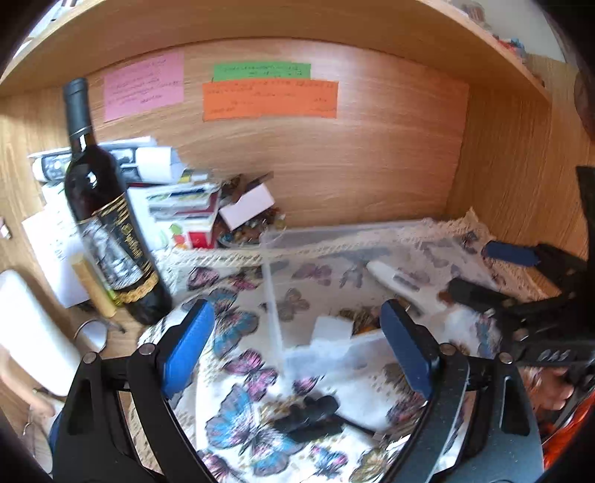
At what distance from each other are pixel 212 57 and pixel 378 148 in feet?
1.042

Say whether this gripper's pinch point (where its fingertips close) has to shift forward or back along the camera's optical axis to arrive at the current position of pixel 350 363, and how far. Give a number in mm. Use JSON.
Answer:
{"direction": "forward", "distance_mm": 71}

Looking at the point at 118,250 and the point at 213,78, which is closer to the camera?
the point at 118,250

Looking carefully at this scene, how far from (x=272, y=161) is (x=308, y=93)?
125mm

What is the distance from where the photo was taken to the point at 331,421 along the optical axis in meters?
0.150

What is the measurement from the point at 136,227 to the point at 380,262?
31.0 cm

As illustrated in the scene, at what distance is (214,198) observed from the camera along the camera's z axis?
279 mm

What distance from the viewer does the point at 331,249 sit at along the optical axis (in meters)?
0.354

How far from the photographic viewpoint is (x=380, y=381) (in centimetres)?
18.2

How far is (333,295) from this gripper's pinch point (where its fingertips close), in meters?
0.162

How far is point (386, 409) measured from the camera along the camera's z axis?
0.156 metres

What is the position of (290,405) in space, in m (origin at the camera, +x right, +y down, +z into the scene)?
(-0.006, 0.150, 0.165)

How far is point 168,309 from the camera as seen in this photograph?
25.1cm

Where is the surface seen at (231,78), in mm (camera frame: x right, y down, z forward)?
(-95, -233, 258)

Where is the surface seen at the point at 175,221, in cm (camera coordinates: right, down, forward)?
(-14.7, -2.2, 24.6)

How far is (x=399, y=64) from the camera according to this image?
10.94 inches

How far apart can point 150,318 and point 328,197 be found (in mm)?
344

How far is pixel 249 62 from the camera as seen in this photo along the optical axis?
9.79 inches

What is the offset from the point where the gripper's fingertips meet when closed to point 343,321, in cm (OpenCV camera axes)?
(4.4, 4.4, 7.5)

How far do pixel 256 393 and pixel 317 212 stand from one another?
0.320 metres

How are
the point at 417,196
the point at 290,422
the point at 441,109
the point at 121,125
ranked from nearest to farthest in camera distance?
the point at 290,422 → the point at 121,125 → the point at 441,109 → the point at 417,196

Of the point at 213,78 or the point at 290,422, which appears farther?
the point at 213,78

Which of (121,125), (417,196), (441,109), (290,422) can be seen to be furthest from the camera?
(417,196)

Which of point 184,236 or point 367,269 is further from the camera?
point 367,269

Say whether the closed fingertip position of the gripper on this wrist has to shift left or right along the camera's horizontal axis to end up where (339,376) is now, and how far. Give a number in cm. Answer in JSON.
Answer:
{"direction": "right", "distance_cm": 4.1}

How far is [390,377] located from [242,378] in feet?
0.481

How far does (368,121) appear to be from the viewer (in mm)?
338
